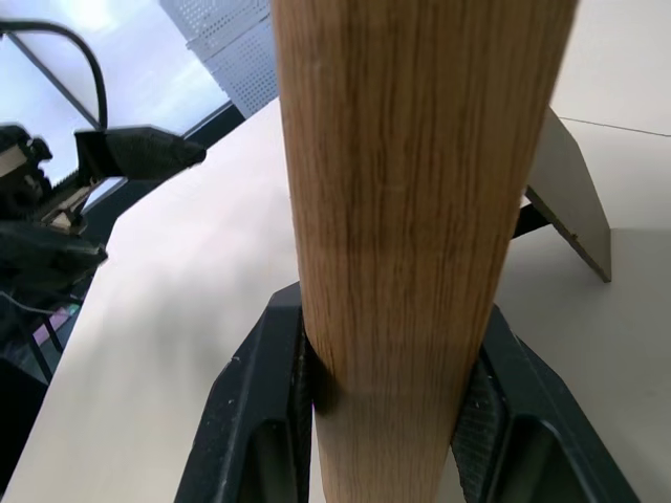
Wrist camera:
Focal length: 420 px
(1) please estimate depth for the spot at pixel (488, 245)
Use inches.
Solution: 2.2 inches
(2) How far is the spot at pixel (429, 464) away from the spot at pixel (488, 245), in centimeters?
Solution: 5.2 centimeters
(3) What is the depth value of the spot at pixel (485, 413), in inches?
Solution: 2.4 inches
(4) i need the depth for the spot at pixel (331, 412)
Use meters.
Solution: 0.074 meters
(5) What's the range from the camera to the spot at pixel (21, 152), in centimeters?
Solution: 21.9 centimeters
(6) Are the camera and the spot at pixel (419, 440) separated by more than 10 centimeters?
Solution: No
